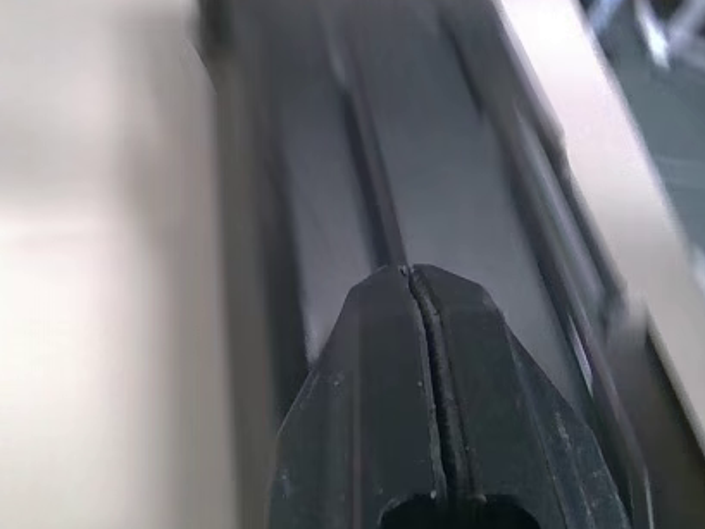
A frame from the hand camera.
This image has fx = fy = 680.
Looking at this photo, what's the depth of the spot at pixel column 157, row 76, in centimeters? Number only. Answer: 15.8
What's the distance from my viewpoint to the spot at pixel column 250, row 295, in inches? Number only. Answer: 4.7
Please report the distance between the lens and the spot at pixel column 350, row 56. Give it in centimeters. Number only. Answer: 15.0
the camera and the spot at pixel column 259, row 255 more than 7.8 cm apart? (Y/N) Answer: Y
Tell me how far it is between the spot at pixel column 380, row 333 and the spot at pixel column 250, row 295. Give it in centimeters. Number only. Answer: 5.2
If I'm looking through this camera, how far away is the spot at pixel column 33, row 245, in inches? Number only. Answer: 4.8
